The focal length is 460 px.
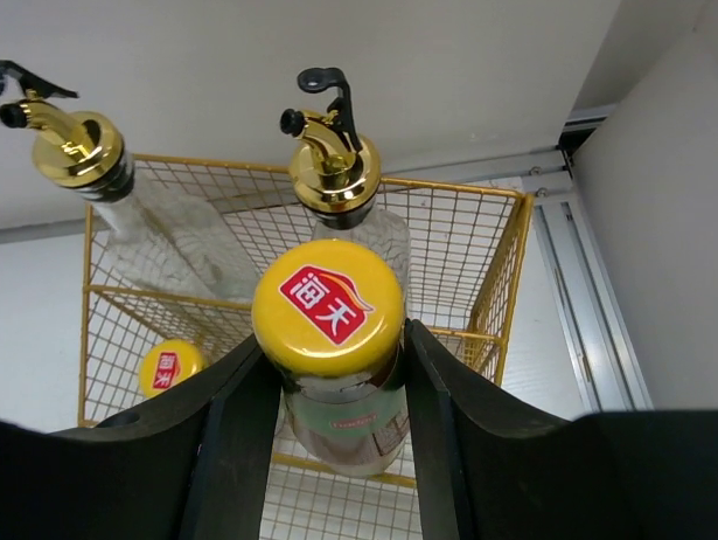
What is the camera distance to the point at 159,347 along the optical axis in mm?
233

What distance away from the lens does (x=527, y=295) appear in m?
0.461

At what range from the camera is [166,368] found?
8.96 inches

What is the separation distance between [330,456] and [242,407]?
0.056 meters

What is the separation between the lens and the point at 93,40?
0.356m

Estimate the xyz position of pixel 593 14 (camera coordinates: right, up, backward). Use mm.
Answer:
(196, 213, -381)

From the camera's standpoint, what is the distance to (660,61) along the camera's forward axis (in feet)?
1.422

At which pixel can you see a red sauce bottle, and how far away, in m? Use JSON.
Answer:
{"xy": [334, 409], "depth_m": 0.117}

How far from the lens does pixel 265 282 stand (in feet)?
0.351

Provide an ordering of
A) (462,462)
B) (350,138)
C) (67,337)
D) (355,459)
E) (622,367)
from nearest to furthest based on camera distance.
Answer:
1. (462,462)
2. (355,459)
3. (350,138)
4. (622,367)
5. (67,337)

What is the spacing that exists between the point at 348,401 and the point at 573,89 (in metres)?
0.456

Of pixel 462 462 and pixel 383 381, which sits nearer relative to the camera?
pixel 462 462

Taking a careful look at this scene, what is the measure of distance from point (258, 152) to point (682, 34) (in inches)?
16.41

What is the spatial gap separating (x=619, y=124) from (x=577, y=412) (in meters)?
0.300

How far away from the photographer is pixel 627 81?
1.564ft

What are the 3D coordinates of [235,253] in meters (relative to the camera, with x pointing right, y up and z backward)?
(-0.078, 0.011, -0.291)

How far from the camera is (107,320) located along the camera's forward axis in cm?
49.2

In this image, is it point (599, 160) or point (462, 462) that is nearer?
point (462, 462)
